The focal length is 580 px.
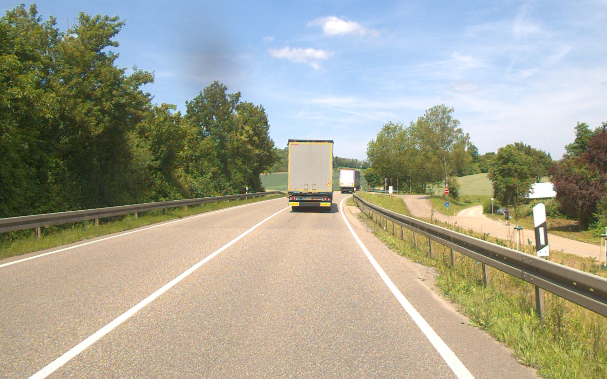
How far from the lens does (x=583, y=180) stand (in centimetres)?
5194

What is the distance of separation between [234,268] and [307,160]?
70.6 feet

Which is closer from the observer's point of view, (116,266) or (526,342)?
(526,342)

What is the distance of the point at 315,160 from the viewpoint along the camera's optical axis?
3208cm

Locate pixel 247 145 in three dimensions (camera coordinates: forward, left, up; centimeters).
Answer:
(6434, 623, 465)

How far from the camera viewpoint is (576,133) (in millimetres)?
63191

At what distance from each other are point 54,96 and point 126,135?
791cm

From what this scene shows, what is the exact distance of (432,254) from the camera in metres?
12.0

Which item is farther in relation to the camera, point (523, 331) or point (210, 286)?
point (210, 286)

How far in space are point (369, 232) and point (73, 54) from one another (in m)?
13.1

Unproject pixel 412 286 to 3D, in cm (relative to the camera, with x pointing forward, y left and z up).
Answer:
(904, -170, -144)

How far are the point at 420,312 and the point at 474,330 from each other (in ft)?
3.12

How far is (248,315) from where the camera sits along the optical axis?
6890 mm

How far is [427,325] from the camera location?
6.45 metres

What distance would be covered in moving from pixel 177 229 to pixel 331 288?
12.5 meters

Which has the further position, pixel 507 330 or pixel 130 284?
pixel 130 284

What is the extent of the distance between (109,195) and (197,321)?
22.0 metres

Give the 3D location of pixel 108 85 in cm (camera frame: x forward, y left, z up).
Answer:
(2357, 786, 400)

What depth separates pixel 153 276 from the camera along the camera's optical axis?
991cm

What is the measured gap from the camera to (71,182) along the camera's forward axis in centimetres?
2326

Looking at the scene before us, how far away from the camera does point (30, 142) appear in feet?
68.4

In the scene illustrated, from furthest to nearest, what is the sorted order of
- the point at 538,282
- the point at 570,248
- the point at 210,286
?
1. the point at 570,248
2. the point at 210,286
3. the point at 538,282

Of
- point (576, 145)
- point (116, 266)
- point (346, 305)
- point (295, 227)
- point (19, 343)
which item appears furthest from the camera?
point (576, 145)
